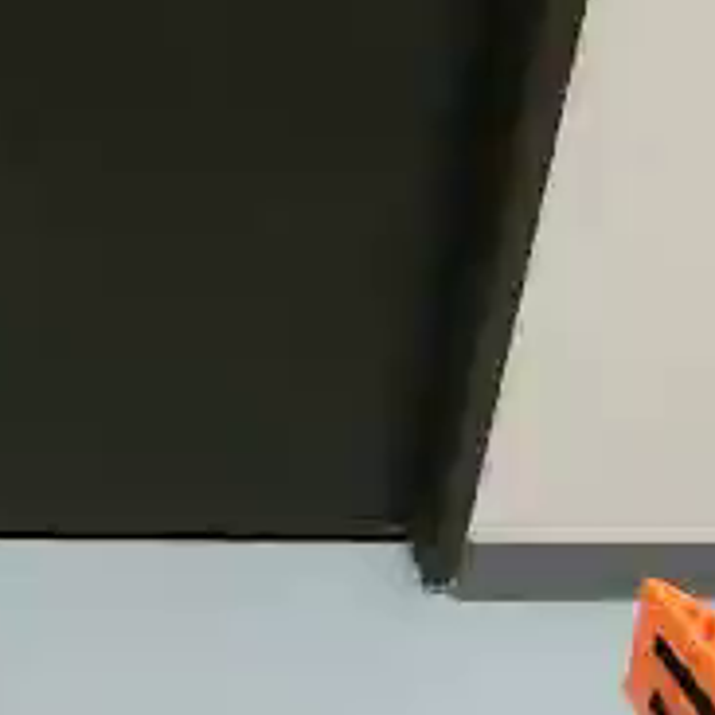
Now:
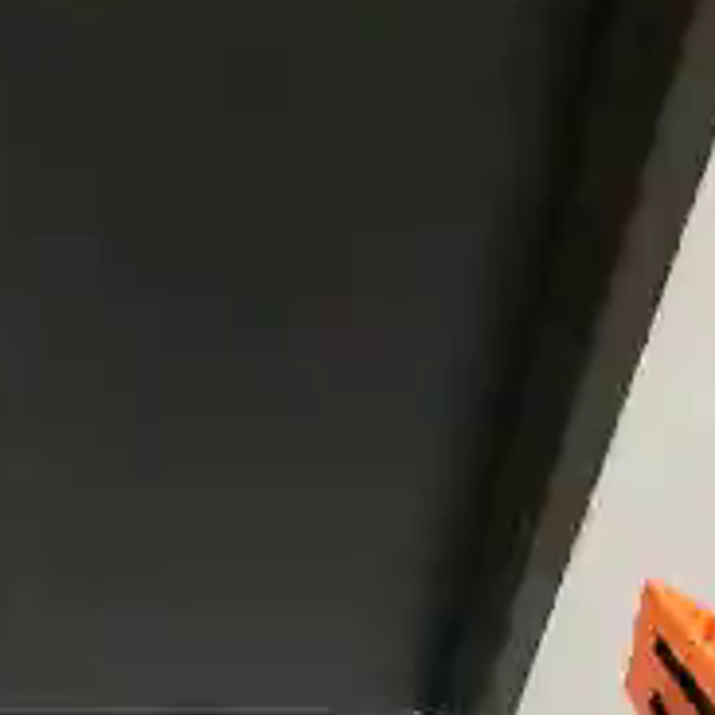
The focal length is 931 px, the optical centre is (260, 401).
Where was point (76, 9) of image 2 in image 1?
out of view
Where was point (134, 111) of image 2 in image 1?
out of view
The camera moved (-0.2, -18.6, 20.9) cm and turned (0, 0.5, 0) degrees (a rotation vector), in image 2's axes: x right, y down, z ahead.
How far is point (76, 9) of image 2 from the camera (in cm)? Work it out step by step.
Match in image 1: out of view, so can't triangulate
Depth by eye ≈ 57.4 cm
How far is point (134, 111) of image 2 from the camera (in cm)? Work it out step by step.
Match in image 1: out of view, so can't triangulate
Depth by eye ≈ 61.7 cm
